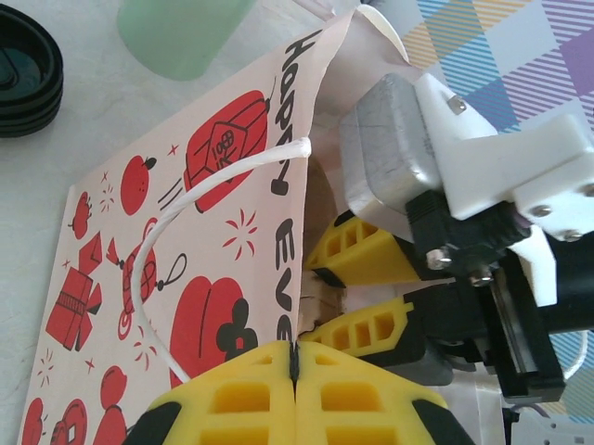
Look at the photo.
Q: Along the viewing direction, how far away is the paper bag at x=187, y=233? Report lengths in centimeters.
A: 15.2 cm.
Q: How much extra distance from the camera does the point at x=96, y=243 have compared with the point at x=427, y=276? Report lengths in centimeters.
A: 4.6 cm.
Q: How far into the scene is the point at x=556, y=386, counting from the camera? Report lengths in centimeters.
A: 10.8 cm.
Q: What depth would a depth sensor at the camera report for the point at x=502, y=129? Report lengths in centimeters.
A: 65.0 cm.
